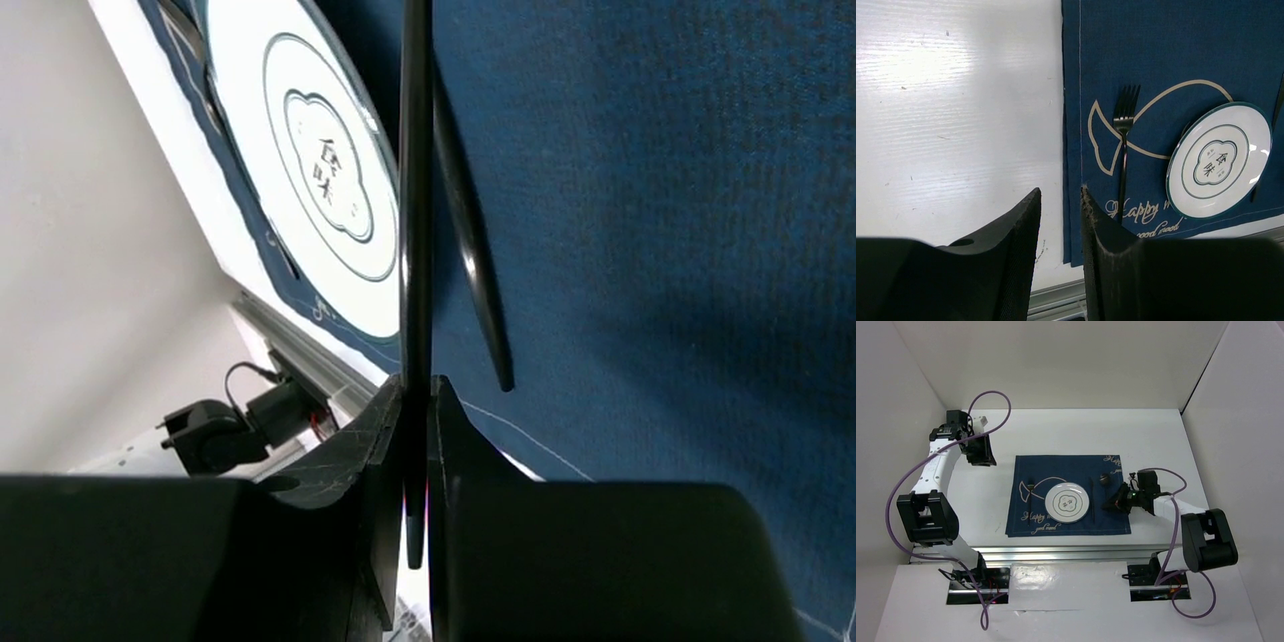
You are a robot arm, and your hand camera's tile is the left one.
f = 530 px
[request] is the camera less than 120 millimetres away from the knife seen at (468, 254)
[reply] no
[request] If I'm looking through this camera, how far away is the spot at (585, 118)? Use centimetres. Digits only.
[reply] 12
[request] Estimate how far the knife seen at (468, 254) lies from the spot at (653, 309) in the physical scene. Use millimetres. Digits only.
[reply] 68
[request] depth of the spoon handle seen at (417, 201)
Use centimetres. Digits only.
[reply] 11
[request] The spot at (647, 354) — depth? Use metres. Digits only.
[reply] 0.14
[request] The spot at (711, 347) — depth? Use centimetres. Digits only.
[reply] 12
